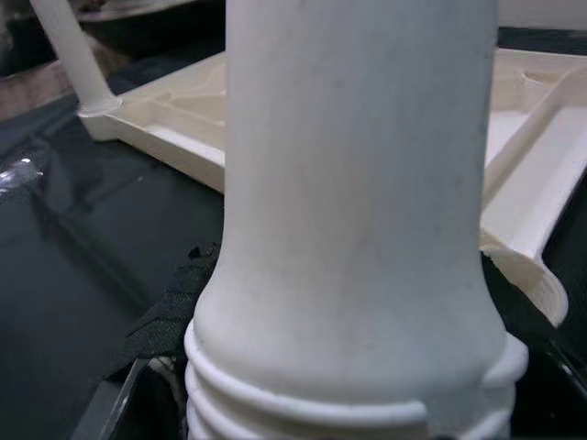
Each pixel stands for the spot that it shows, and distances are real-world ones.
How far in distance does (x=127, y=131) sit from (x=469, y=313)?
45.1 cm

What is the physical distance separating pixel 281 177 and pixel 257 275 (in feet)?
0.05

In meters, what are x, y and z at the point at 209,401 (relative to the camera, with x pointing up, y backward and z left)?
(-0.029, -0.059, 0.014)

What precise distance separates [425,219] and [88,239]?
0.31 m

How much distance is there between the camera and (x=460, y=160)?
0.205 feet

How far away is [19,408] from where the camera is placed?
20.2cm

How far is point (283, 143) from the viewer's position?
0.06 meters

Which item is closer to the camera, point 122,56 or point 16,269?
point 16,269

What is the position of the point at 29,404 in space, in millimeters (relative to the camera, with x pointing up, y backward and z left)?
(-102, -203, 146)

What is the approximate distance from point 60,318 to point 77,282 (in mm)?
31

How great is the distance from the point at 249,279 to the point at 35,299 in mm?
275

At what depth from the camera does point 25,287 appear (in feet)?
0.91

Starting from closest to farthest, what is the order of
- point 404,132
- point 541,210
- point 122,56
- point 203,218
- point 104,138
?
point 404,132
point 541,210
point 203,218
point 104,138
point 122,56

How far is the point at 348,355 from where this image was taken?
5.5 cm

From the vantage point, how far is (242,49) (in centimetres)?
6.5

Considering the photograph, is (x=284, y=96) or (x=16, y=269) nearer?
(x=284, y=96)

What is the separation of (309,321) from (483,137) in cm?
4.4

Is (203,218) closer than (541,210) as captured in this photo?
No

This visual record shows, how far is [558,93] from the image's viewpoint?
0.34 m

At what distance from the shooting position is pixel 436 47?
57 mm

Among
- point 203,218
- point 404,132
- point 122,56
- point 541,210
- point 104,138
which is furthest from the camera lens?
point 122,56

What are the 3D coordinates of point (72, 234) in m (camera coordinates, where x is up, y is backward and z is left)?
(-0.013, -0.316, 0.191)

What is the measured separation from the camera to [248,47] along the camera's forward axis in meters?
0.06
